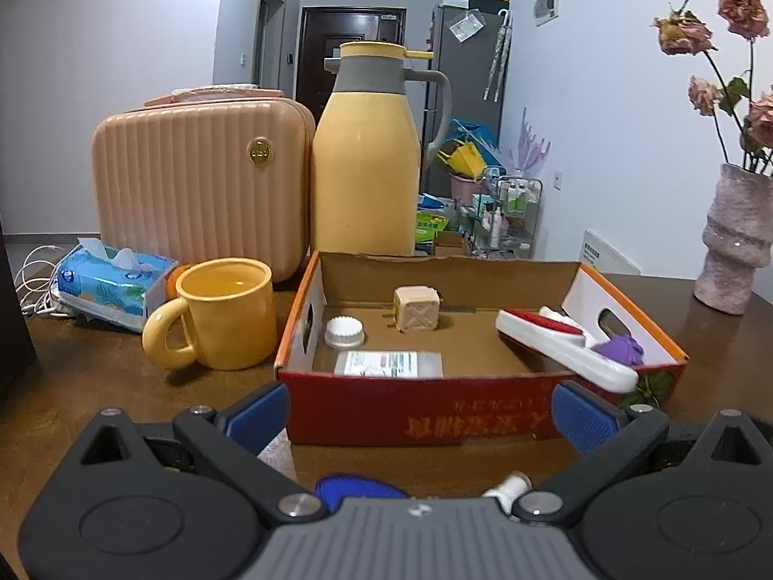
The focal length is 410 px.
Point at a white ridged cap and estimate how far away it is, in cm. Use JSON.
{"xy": [345, 332], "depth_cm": 40.1}
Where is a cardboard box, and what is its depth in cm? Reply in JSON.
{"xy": [495, 389], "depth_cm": 27.0}
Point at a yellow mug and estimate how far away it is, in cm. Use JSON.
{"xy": [222, 304], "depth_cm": 32.1}
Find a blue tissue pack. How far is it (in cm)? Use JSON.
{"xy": [106, 291], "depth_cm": 34.9}
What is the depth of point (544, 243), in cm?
200.9
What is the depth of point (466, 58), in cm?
265.5
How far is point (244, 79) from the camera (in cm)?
272.3
